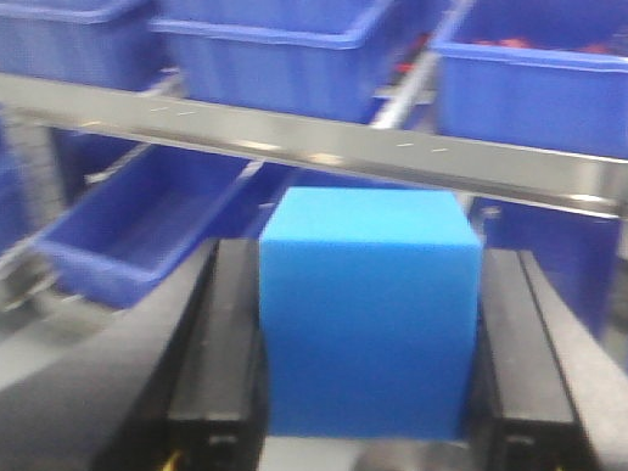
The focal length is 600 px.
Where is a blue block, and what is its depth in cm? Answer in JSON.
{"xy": [371, 313], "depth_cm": 9.5}
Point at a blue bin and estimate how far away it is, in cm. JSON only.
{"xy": [560, 76], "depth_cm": 81.4}
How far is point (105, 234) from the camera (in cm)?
160.0
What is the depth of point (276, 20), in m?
0.905
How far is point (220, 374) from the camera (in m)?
0.084
